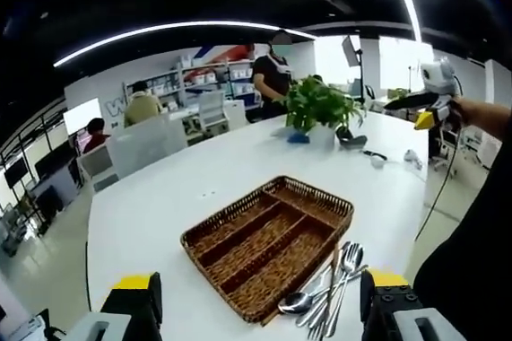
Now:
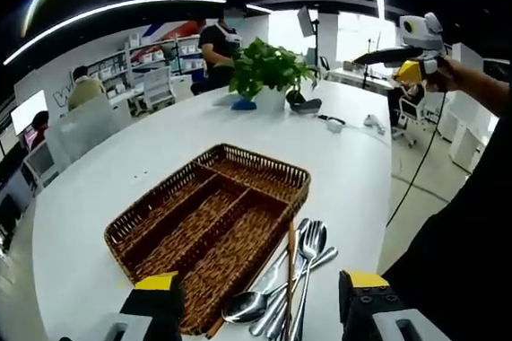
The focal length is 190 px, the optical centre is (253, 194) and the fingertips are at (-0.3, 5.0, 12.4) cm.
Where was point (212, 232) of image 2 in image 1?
[275, 246]
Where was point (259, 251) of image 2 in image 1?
[310, 263]
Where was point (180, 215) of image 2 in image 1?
[248, 231]
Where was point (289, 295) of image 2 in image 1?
[329, 297]
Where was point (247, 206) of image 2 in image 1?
[302, 229]
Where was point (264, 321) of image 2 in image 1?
[308, 316]
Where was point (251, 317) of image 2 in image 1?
[300, 310]
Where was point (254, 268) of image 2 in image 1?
[305, 276]
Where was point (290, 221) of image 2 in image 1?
[336, 242]
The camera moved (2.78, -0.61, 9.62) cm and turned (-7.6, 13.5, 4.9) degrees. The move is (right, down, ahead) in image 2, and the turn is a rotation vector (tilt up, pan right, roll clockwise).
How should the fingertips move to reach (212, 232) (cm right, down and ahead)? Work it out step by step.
In image 1: (275, 246)
Lens distortion: too large to triangulate
Depth by eye ≈ 29.4 cm
Right of the camera ≈ -6.7 cm
Down from the camera ≈ 6.2 cm
Offset = (right, down, depth) - fingertips = (-6.7, 6.2, 29.4) - (-0.3, 5.0, 12.4) = (-6.4, 1.2, 17.0) cm
Between the fingers? no
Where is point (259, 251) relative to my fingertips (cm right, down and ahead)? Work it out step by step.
In image 1: (310, 263)
Lens distortion: too large to triangulate
Depth by eye ≈ 25.4 cm
Right of the camera ≈ 0.8 cm
Down from the camera ≈ 8.0 cm
Offset = (right, down, depth) - fingertips = (0.8, 8.0, 25.4) - (-0.3, 5.0, 12.4) = (1.1, 3.0, 13.0) cm
Between the fingers? no
